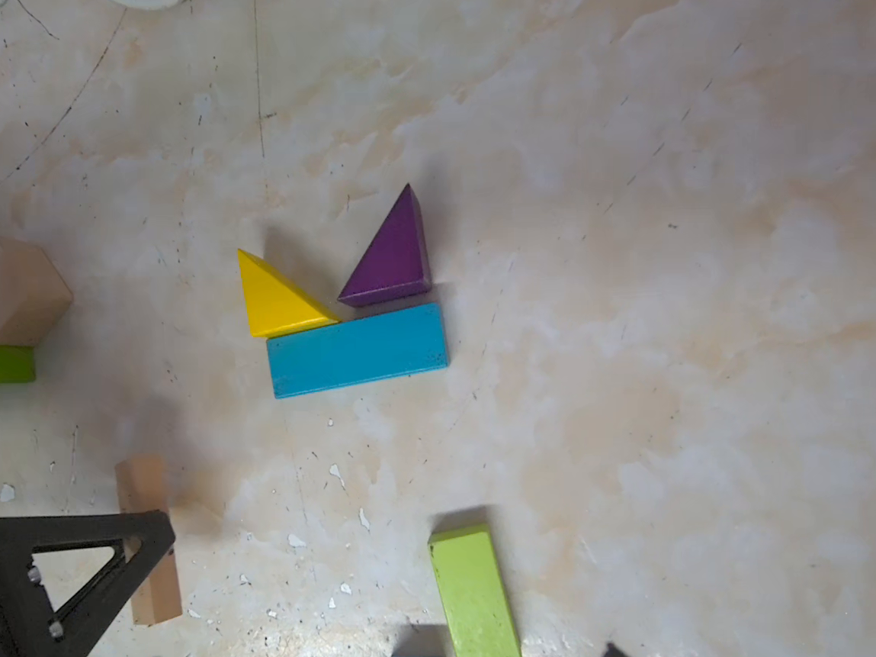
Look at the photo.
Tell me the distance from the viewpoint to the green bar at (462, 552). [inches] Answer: 9.6
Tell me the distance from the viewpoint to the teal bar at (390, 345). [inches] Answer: 9.8
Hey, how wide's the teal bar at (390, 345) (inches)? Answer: 1.1
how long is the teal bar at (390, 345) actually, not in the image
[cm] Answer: 9.0
